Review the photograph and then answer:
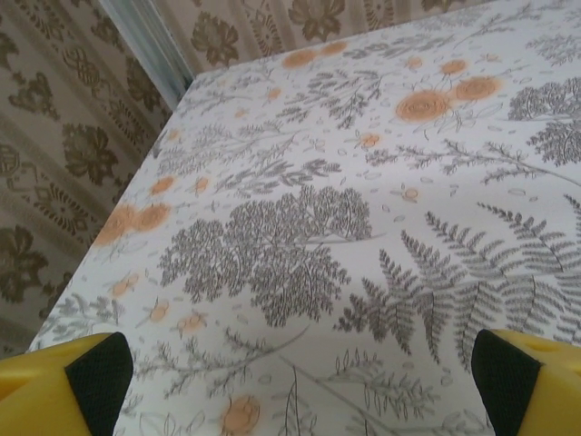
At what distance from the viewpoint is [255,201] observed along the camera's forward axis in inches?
10.74

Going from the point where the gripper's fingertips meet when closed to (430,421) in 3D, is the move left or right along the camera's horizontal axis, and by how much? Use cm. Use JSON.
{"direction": "right", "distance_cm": 5.6}

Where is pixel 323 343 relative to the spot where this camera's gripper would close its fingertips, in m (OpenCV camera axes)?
(0.014, 0.031, 0.091)

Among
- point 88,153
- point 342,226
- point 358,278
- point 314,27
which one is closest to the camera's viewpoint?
point 358,278

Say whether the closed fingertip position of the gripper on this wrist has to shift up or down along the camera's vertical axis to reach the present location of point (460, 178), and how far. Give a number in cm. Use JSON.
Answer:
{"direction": "up", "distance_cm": 6.0}

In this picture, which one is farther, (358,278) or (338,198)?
(338,198)

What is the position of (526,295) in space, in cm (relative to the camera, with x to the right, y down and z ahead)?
(11.2, 3.7, 16.8)

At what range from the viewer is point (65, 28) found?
364 millimetres

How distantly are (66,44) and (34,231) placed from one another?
0.198 metres

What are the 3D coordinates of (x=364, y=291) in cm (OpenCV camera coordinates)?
(3.9, 4.0, 19.6)

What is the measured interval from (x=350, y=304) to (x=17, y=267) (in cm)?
29.7

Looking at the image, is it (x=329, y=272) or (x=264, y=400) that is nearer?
(x=264, y=400)

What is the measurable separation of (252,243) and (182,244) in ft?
0.200

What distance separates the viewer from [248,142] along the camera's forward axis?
0.328 meters

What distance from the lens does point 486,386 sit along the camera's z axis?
0.088 meters

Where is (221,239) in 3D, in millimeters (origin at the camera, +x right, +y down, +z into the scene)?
(-53, 15, 259)

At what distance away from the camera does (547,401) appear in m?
0.067

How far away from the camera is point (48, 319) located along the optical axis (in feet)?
0.862

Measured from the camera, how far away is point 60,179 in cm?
35.0

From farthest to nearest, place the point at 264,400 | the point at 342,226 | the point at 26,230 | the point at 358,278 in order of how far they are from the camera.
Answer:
the point at 26,230, the point at 342,226, the point at 358,278, the point at 264,400

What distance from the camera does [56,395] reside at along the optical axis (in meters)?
0.068

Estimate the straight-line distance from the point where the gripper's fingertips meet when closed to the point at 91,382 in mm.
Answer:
50

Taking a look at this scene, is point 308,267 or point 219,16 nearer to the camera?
point 308,267

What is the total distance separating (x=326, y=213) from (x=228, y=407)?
0.131m

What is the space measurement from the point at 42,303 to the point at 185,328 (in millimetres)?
196

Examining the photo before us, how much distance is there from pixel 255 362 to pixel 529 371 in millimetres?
145

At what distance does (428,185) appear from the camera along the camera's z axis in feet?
0.750
